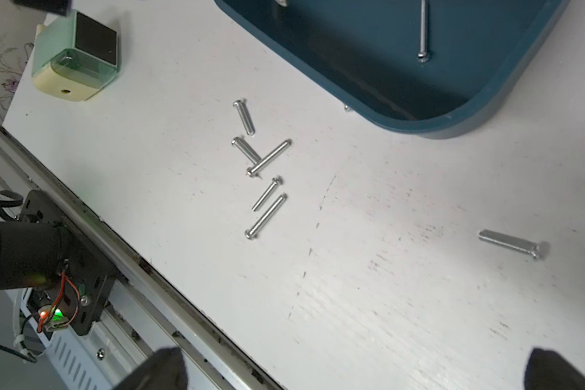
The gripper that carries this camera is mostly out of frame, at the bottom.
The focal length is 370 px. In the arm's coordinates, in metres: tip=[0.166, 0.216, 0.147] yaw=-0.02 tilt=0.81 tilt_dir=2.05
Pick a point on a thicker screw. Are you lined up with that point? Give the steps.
Thicker screw: pixel (252, 232)
Where the gripper would land if lowered vertically: (453, 303)
Error right in the image ≈ -0.154 m
Error up in the image ≈ 0.041 m
Image right, in the arm's axes = (cos(yaw), sin(yaw)) = (cos(-0.02), sin(-0.02)) = (1.000, -0.020)
Image up, in the arm's axes = (-sin(yaw), cos(yaw)) = (0.020, 1.000)
Move = error right * image right + error up * image up = -0.154 * (1.000, -0.020) + 0.041 * (0.020, 1.000) = (-0.153, 0.044) m
Goal = tip + move = (0.166, 0.216) + (-0.153, 0.044) = (0.013, 0.260) m
Length of the move = sqrt((-0.153)^2 + 0.044^2) = 0.159 m
Lined up (within 0.02 m)? 0.159 >= 0.02, so no
